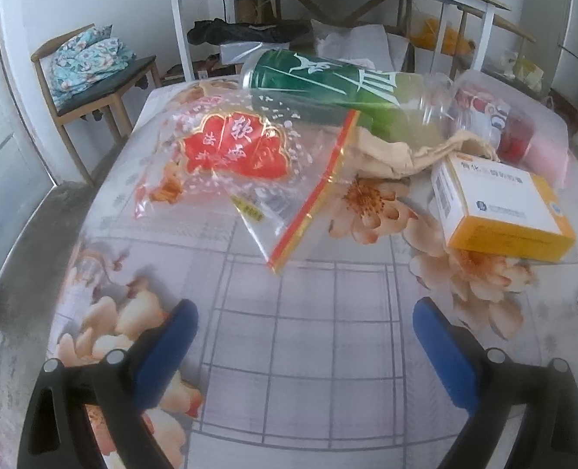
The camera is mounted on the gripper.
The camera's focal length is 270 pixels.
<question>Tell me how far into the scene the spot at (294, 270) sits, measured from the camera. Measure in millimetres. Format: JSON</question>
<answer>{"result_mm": 149}</answer>
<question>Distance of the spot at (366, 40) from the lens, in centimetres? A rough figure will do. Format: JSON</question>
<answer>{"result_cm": 110}</answer>
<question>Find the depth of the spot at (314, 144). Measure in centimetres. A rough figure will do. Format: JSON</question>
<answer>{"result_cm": 17}</answer>
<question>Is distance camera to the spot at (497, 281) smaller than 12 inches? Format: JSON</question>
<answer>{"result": true}</answer>
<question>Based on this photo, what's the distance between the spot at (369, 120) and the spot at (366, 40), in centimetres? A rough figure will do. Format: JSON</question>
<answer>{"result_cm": 137}</answer>
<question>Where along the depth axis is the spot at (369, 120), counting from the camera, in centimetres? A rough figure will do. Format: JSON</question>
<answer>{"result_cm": 18}</answer>
